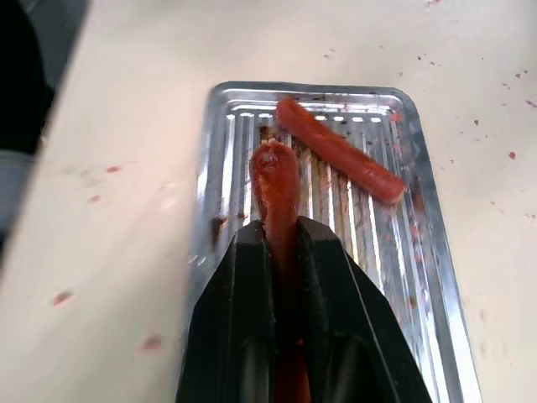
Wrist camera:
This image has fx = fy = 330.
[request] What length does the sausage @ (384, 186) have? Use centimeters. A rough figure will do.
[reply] Approximately 9 cm.
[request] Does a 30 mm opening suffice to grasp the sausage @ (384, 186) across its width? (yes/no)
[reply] Yes
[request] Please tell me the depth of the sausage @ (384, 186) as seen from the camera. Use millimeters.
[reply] 185 mm or so.
